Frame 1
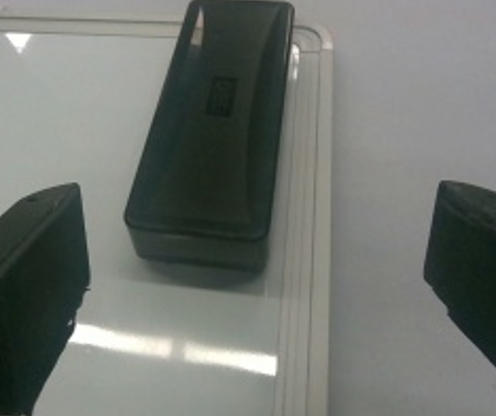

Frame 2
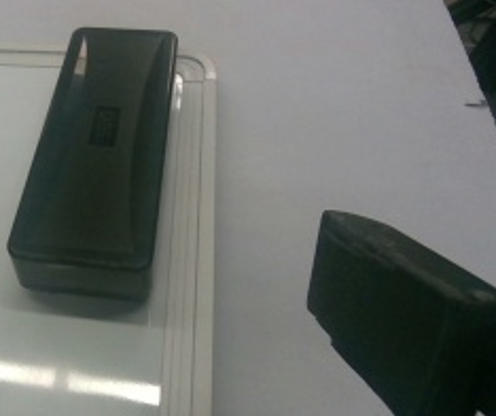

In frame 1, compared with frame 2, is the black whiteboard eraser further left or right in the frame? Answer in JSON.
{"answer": "right"}
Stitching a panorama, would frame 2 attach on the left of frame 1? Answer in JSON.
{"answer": "no"}
